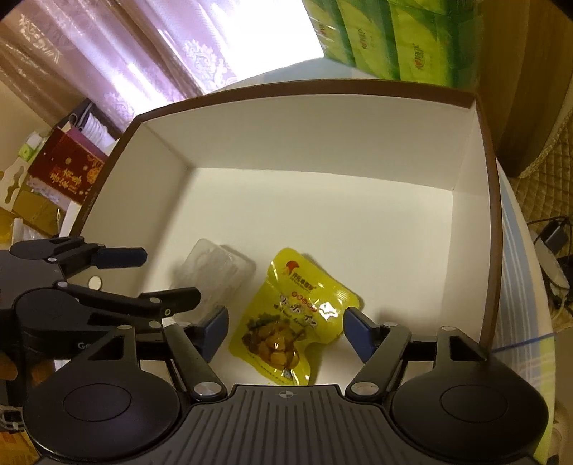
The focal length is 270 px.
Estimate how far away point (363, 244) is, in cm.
22.3
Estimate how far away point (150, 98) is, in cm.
113.9
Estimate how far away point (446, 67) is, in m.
0.190
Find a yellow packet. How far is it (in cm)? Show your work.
Pixel: (299, 304)
Edge pixels: (258, 371), (323, 271)
Size in pixels = √((323 - 258)² + (371 - 271)²) = 119 px
Real size ≈ 10.0 cm
Depth = focal length · real size / size in pixels = 270 · 10.0 / 119 = 22.7 cm
